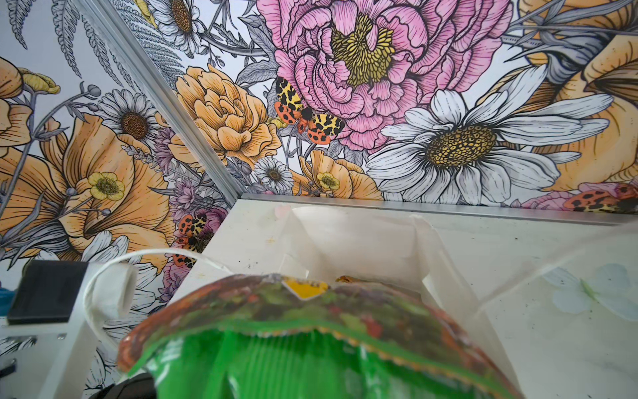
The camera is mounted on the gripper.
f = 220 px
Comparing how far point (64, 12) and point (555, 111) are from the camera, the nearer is point (555, 111).
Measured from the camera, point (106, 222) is 18.9 in away.
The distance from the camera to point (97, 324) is 5.0 in.
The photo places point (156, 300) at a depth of 23.0 in.
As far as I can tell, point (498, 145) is 14.6 in from the camera.
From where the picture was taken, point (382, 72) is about 14.0 in away.
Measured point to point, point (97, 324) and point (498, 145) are 20.6 in apart.
